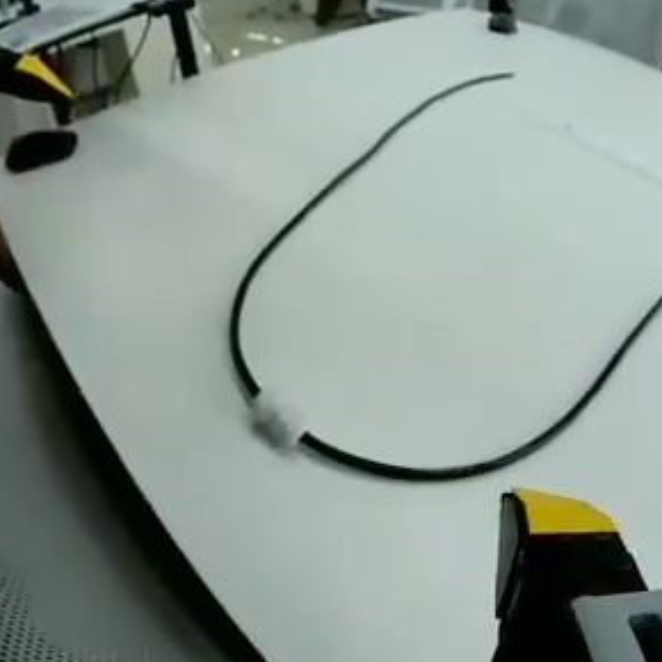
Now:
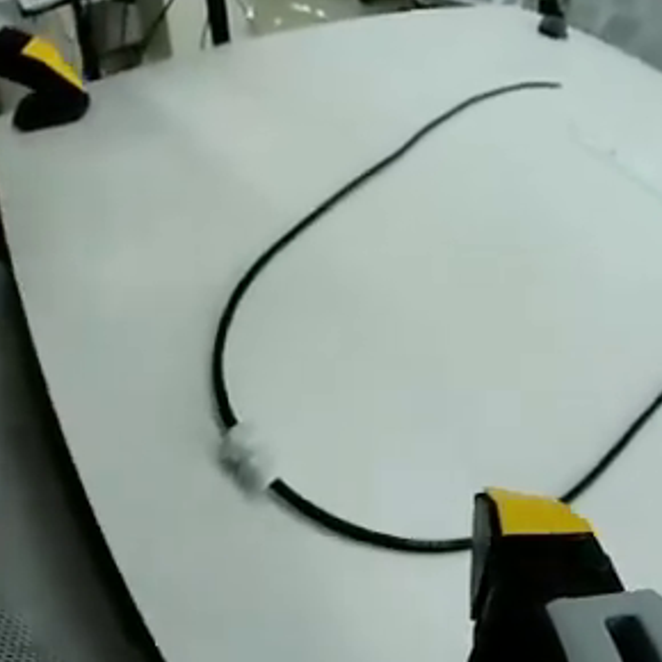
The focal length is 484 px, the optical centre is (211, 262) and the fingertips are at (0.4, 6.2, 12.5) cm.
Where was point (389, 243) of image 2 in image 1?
[374, 227]
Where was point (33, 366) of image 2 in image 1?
[60, 372]
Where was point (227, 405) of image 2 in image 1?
[249, 376]
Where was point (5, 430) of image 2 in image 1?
[38, 434]
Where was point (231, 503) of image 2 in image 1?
[266, 460]
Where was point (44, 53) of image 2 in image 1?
[37, 68]
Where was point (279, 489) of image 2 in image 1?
[309, 442]
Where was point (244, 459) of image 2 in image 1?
[272, 419]
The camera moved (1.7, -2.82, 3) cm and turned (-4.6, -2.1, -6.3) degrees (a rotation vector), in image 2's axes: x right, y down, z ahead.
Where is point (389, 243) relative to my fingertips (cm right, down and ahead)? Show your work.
In image 1: (374, 227)
Lens distortion: small
With the camera's turn undone = (374, 227) rotated by (4.6, 2.1, 6.3) degrees = (400, 207)
Parallax in y = 207 - 243 = -36 px
Pixels from centre = 207 - 262 = -55 px
Depth = (focal length * move down - pixels from centre * move ahead) / parallax = (484 * (-2.82) - (-55) * 3) / (-36) = (-1364.88 - (-165)) / (-36) = -1199.88 / (-36) = 33.3 cm
Right of the camera ~ 12.8 cm
Down from the camera ~ -1.4 cm
From the fingertips = (right, down, depth) - fingertips = (12.8, -1.4, 33.3) - (0.4, 6.2, 12.5) = (12.4, -7.6, 20.8) cm
Would closing now pinch that exact spot? no
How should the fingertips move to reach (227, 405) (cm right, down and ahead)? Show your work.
In image 1: (249, 376)
Lens distortion: small
With the camera's turn undone = (249, 376) rotated by (4.6, 2.1, 6.3) degrees = (256, 340)
Parallax in y = 340 - 405 = -65 px
Pixels from centre = 340 - 262 = 78 px
Depth = (focal length * move down - pixels from centre * move ahead) / parallax = (484 * (-2.82) - 78 * 3) / (-65) = (-1364.88 - 234) / (-65) = -1598.88 / (-65) = 24.6 cm
Right of the camera ~ 0.8 cm
Down from the camera ~ 7.4 cm
From the fingertips = (right, down, depth) - fingertips = (0.8, 7.4, 24.6) - (0.4, 6.2, 12.5) = (0.4, 1.2, 12.1) cm
Would closing now pinch that exact spot? no
